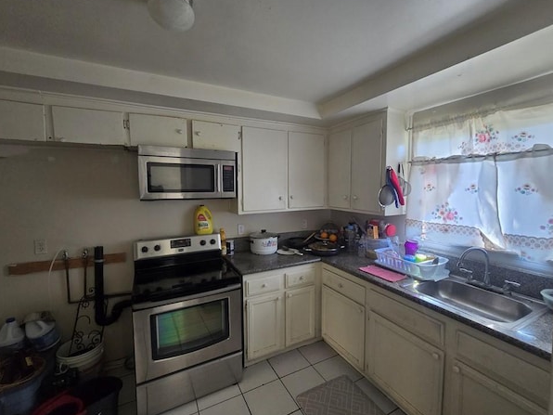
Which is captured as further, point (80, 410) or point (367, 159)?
point (367, 159)

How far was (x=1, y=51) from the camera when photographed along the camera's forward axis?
4.46 feet

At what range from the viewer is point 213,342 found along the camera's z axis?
71.3 inches

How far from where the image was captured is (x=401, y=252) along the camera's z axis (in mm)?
2141

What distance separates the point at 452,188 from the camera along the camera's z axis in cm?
186

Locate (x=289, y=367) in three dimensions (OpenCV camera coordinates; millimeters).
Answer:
(114, 1404, 2071)

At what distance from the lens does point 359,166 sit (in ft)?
7.51

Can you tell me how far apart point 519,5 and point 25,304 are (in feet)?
11.5

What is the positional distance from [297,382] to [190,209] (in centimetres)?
177

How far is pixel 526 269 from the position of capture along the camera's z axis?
1.49 meters

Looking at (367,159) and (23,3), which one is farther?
(367,159)

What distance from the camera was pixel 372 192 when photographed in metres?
2.16

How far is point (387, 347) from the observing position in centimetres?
167

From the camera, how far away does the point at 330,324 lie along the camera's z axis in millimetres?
2235

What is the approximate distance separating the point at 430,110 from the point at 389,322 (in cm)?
174

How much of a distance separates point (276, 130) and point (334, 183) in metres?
0.85

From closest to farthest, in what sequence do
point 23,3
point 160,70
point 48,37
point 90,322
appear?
point 23,3
point 48,37
point 160,70
point 90,322

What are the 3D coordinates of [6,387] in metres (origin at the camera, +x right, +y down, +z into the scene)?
(-1.54, 1.03, 1.36)

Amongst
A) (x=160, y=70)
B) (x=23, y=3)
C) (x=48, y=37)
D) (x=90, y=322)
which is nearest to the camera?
(x=23, y=3)

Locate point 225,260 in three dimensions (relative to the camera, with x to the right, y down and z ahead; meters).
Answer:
(-0.48, 0.50, 2.25)

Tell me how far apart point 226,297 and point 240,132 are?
4.81 feet

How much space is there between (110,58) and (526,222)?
9.23 feet

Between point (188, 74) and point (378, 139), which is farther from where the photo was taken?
point (378, 139)
